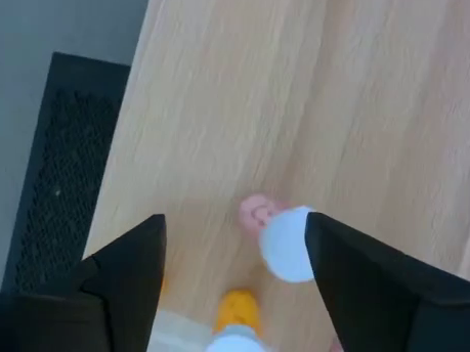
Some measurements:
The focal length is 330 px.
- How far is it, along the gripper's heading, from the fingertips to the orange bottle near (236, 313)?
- 0.031 metres.
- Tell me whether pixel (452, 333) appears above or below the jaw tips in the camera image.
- Below.
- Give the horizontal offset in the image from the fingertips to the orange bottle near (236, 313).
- Right: 0.005 metres.
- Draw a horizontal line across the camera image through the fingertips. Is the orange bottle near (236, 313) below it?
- Yes.
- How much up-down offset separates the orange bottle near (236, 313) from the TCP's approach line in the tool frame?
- Down: 0.064 metres.
